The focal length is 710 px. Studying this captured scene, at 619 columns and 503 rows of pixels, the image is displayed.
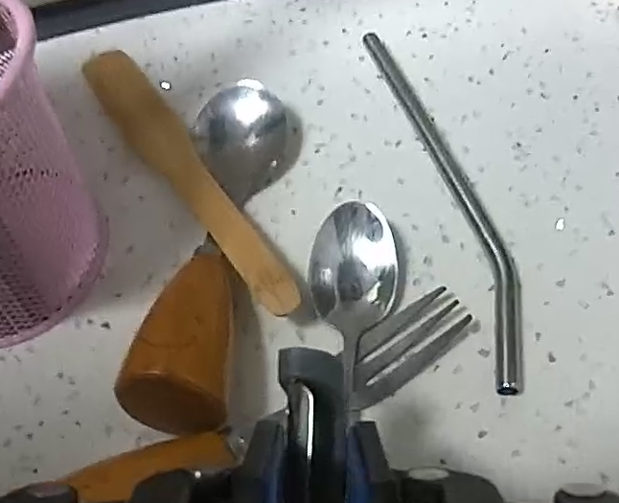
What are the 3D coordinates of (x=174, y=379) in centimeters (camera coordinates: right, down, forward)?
(-3.7, 3.5, 19.4)

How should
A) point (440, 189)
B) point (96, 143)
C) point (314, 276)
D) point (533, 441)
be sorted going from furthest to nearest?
point (96, 143), point (440, 189), point (314, 276), point (533, 441)

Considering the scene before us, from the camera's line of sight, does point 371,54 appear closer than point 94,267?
No

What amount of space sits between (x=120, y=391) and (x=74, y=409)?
3.7 cm

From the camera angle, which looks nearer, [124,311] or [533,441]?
[533,441]

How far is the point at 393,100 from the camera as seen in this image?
0.298 meters

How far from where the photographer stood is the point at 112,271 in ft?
0.842

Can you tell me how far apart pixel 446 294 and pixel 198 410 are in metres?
0.094

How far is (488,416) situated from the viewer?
0.712 feet

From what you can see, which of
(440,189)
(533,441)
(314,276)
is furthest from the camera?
(440,189)

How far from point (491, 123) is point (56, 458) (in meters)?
0.211

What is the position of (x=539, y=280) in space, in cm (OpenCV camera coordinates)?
(8.1, 1.0, 24.4)

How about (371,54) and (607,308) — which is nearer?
(607,308)

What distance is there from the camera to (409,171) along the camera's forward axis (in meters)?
0.275

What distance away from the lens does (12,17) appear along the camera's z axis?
0.639 ft

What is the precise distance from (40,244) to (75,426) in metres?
0.060

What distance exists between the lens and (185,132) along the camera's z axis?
0.933 ft

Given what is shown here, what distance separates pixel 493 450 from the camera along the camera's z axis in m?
0.211

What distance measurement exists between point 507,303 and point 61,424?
15.4 cm

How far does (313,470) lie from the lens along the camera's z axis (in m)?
0.135

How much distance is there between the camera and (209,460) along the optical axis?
194 millimetres

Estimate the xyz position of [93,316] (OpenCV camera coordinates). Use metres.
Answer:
(-0.077, 0.023, 0.247)

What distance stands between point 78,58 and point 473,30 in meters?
0.191
